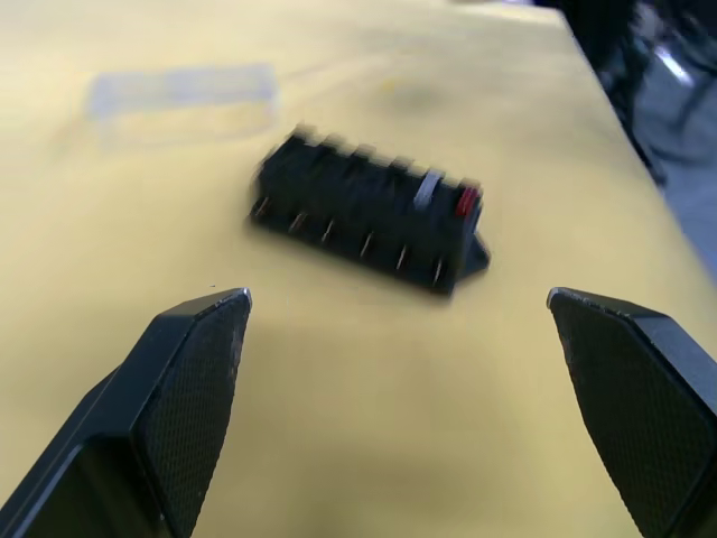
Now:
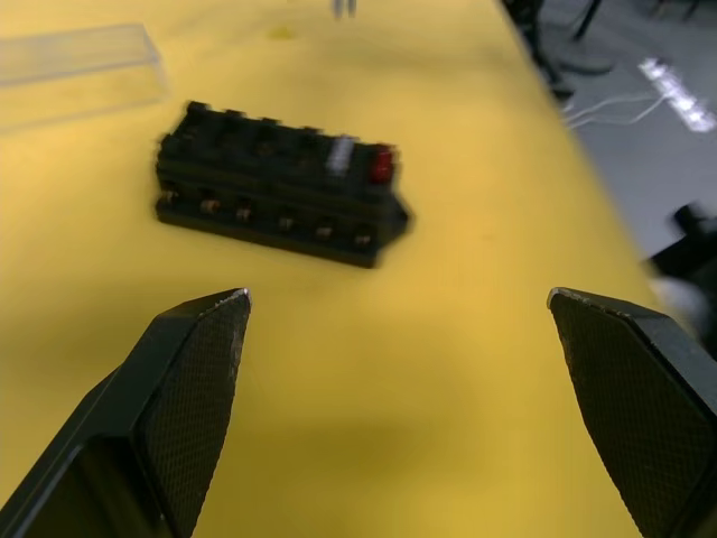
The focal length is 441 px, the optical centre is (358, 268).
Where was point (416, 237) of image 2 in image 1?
[491, 278]
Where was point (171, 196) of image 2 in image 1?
[262, 214]
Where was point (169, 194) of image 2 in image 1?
[261, 212]
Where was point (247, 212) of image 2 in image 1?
[331, 234]
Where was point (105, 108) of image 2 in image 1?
[221, 132]
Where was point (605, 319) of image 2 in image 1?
on the gripper
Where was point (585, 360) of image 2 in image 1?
on the gripper
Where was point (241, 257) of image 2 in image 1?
[319, 275]
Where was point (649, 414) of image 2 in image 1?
on the gripper
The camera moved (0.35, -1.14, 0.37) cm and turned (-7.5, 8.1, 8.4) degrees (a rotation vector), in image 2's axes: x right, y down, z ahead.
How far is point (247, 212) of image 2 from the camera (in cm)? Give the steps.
In image 1: (331, 234)
Lens distortion: small
With the camera's turn undone = (331, 234) rotated by (7.5, -8.1, -8.4) degrees = (257, 183)
Disparity in y = 183 − 212 = -29 px
Pixels from centre = 183 − 268 = -85 px
Depth = (focal length × move down − pixels from centre × move ahead) / disparity = (441 × (-1.14) − (-85) × 0.37) / (-29) = (-502.74 − (-31.45)) / (-29) = -471.29 / (-29) = 16.3 cm
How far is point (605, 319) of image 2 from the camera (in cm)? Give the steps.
In image 1: it moves with the camera, so can't triangulate
Depth by eye ≈ 8.1 cm
